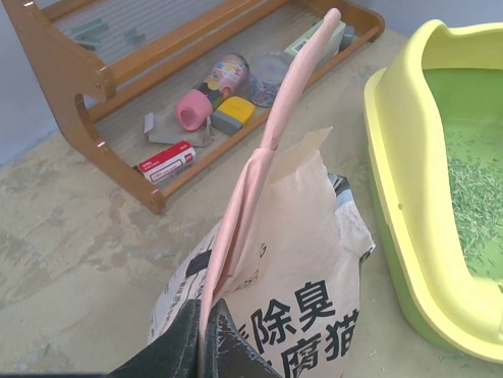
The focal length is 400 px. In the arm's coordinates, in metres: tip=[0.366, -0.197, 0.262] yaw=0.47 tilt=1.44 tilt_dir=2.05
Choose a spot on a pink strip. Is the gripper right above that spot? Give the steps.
Pink strip: pixel (277, 138)
Going straight down, the gripper lands at: (207, 309)
Error right in the image ≈ 0.025 m
Error up in the image ≈ 0.041 m
Image right, in the arm's axes = (cos(yaw), sin(yaw)) = (cos(0.47), sin(0.47)) = (0.892, 0.453)
Image up, in the arm's axes = (-sin(yaw), cos(yaw)) = (-0.453, 0.892)
Move = error right × image right + error up × image up = 0.025 × (0.892, 0.453) + 0.041 × (-0.453, 0.892) = (0.004, 0.048) m
Goal = tip + move = (0.366, -0.197) + (0.004, 0.048) = (0.370, -0.149) m
Length of the move = √(0.004² + 0.048²) = 0.048 m
Lined up (within 0.02 m)? 0.048 ≥ 0.02, so no
